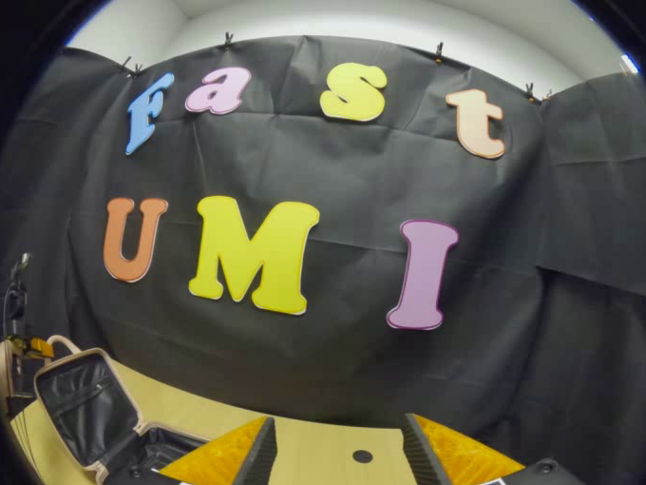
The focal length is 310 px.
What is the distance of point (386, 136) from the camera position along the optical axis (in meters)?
0.808

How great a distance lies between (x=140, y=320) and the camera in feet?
2.740

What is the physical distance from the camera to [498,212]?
0.767 m

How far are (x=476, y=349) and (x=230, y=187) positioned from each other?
84.2cm

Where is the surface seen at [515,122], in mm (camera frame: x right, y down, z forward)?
(594, -484, 805)

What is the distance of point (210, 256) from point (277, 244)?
0.196 meters

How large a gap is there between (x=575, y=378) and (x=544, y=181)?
667mm

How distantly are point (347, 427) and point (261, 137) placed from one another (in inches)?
38.06

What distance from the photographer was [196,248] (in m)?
0.830

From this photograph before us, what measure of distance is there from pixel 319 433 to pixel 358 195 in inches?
28.56

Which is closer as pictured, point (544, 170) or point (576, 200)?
point (576, 200)

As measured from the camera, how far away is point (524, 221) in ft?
2.562

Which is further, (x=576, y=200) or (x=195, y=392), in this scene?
(x=195, y=392)

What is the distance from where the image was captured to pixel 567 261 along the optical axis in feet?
2.217

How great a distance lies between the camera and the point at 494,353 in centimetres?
72.2

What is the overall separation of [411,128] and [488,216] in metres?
0.342

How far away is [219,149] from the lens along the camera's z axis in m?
0.851

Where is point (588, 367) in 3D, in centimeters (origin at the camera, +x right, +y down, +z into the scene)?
(68.0, 30.4, 51.5)

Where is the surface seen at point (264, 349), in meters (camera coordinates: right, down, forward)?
(-0.155, 0.310, 0.762)

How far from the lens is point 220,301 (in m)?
0.794
